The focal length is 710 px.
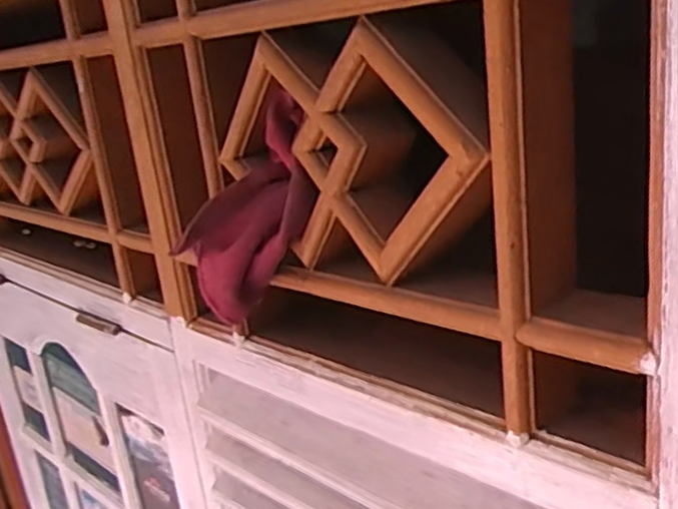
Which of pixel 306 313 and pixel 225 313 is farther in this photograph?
pixel 306 313

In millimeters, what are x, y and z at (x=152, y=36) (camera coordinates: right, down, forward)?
(-160, -187, 609)

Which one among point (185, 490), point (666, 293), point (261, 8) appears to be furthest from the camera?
point (185, 490)

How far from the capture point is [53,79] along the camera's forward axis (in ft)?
2.482

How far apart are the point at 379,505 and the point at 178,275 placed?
263 millimetres

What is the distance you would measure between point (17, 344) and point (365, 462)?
71.9 cm

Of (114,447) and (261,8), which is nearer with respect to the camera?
(261,8)

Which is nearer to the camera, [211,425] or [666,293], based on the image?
[666,293]

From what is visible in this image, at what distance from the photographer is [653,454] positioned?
0.339 metres

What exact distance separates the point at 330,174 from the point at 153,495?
0.570 meters

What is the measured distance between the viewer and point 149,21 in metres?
0.606

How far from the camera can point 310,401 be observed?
0.519 m

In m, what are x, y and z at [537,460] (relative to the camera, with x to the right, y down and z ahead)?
(0.109, 0.113, 0.391)

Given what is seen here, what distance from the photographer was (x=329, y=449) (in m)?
0.550

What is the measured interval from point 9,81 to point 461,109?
662 mm

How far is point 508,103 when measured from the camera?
1.119 ft

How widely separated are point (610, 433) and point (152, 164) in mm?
420

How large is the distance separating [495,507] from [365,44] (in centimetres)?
28.6

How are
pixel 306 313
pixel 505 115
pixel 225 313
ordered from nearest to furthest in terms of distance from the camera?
pixel 505 115, pixel 225 313, pixel 306 313

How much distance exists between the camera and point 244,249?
47.6 cm

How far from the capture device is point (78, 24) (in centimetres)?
68.1

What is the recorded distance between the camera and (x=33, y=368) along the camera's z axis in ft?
3.482

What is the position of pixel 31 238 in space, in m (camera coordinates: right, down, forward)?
(-0.465, -0.023, 1.075)
